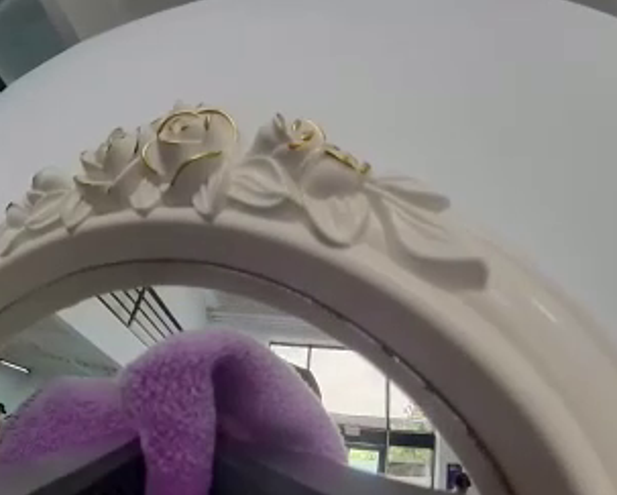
**Which is farther out, the spot at (x=442, y=339) or the spot at (x=284, y=239)?
1. the spot at (x=442, y=339)
2. the spot at (x=284, y=239)**
2. the spot at (x=284, y=239)

**Which sits closer to the camera, the spot at (x=389, y=163) or the spot at (x=318, y=432), in this frame?
1. the spot at (x=389, y=163)
2. the spot at (x=318, y=432)**
2. the spot at (x=318, y=432)

**Camera distance of the spot at (x=312, y=155)?
1. 13.0cm
2. 7.1cm**
1. 13.0cm

**Say which is more distant from the camera: the spot at (x=192, y=170) or the spot at (x=265, y=469).
1. the spot at (x=265, y=469)
2. the spot at (x=192, y=170)**
2. the spot at (x=192, y=170)

